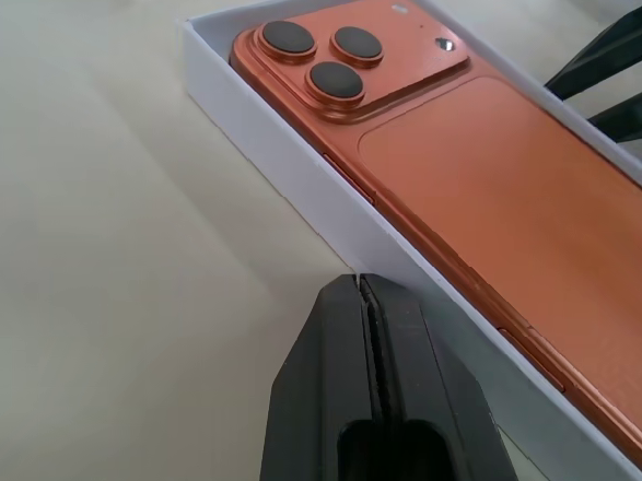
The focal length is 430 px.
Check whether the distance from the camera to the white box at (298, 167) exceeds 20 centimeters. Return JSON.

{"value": false}

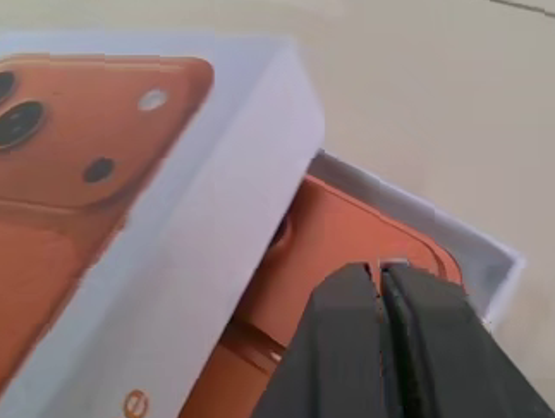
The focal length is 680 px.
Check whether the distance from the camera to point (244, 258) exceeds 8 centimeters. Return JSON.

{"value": true}

